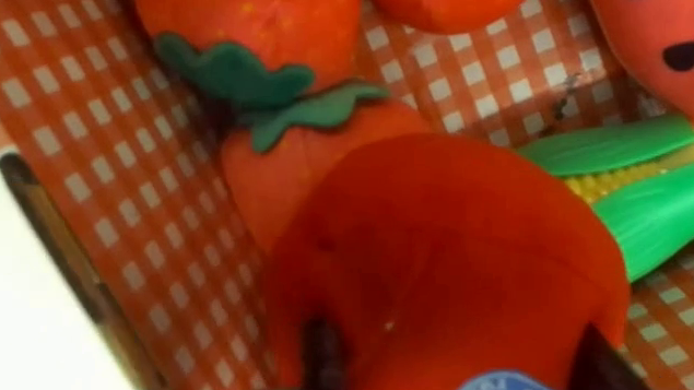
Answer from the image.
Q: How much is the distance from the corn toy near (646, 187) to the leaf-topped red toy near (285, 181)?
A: around 93 mm
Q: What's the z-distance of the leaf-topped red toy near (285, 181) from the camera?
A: around 198 mm
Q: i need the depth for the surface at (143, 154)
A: around 188 mm
